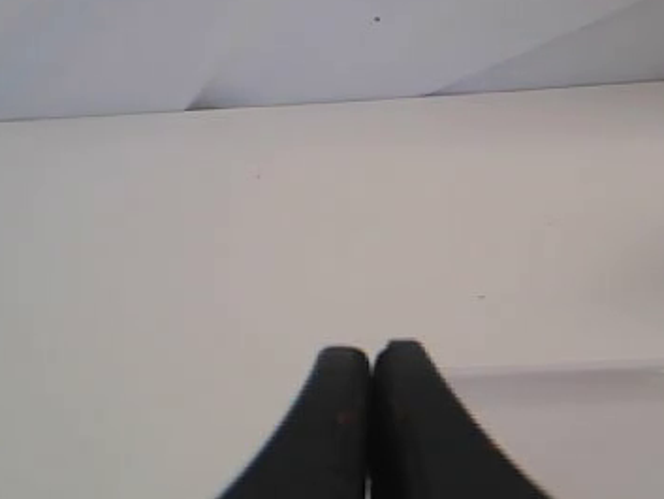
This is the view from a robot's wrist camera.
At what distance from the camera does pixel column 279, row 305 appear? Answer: Looks like 49.6 cm.
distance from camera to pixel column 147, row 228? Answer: About 57.7 cm.
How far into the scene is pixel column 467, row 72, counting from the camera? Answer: About 70.0 cm from the camera.
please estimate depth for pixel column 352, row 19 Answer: Its depth is about 67.7 cm.
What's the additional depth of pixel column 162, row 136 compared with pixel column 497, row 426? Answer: Just about 28.7 cm.
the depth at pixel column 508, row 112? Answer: I'd estimate 67.7 cm.
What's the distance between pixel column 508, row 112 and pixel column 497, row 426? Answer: Looks like 33.1 cm.
